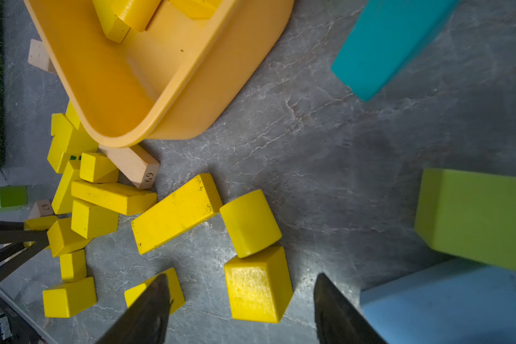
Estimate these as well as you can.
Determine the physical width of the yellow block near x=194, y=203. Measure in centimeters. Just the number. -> 3.0
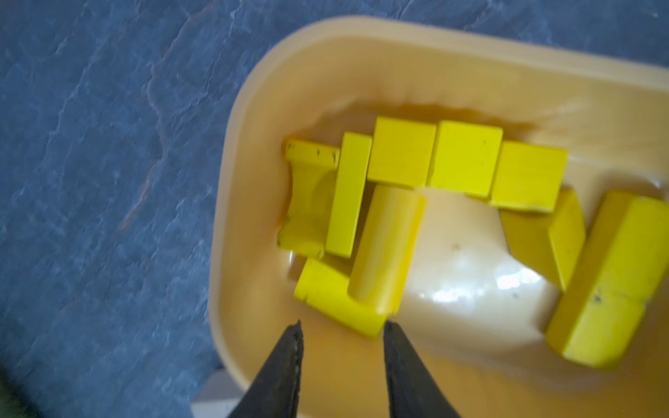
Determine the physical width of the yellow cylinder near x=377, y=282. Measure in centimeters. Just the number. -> 2.8
